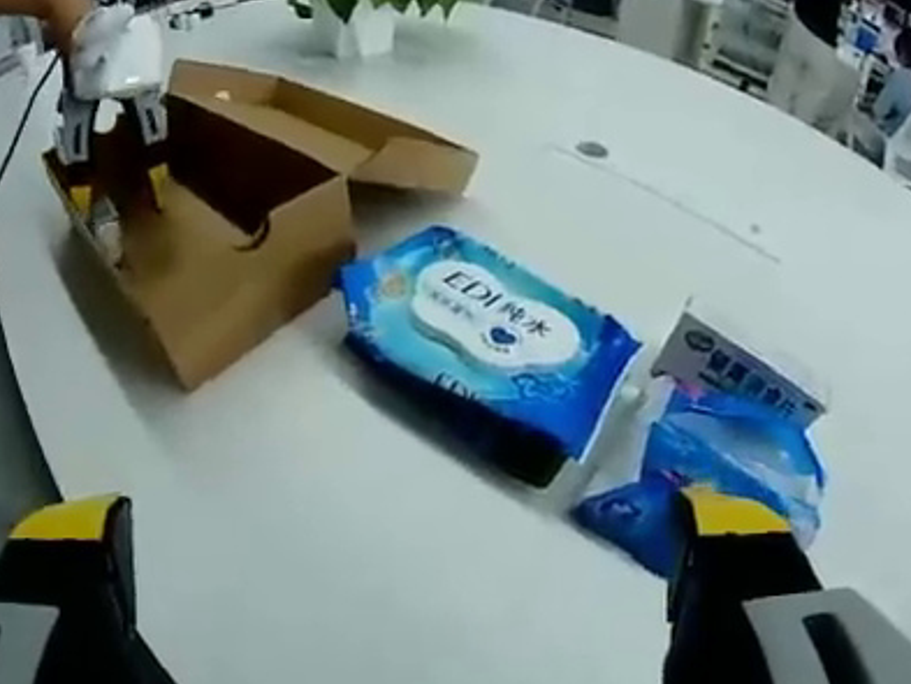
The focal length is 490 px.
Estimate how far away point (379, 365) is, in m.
0.311
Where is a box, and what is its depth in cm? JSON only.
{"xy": [249, 279], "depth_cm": 28.6}
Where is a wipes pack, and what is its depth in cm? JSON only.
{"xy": [518, 365], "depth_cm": 25.3}
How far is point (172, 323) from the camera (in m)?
0.255
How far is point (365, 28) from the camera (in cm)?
72.5
